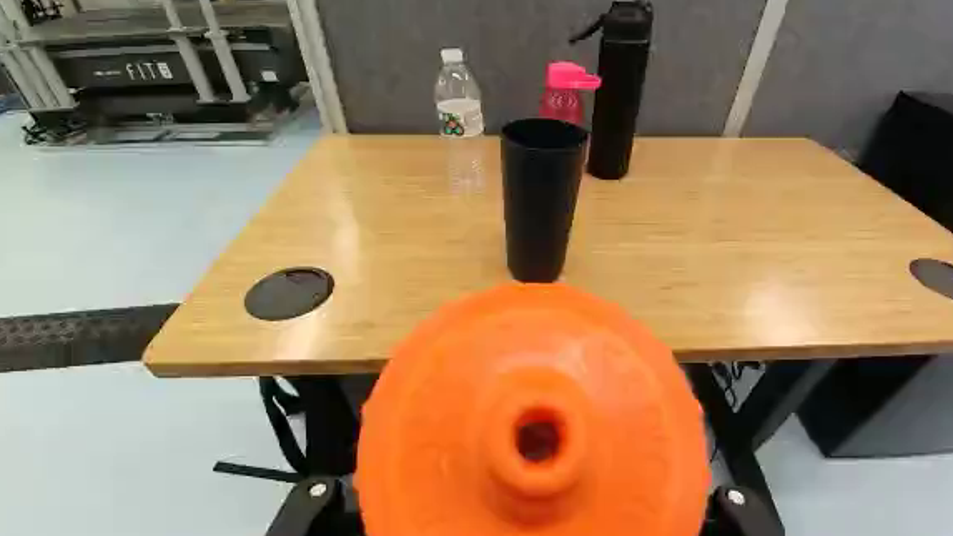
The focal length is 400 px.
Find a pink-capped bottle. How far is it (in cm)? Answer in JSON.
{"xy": [564, 97], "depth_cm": 60.1}
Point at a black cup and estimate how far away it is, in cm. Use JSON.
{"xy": [543, 203], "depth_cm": 40.5}
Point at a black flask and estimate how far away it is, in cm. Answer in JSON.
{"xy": [622, 85], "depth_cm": 60.2}
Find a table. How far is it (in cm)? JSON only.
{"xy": [730, 250], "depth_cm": 55.0}
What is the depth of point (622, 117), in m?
0.634
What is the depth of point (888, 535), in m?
0.914
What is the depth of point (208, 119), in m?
2.618
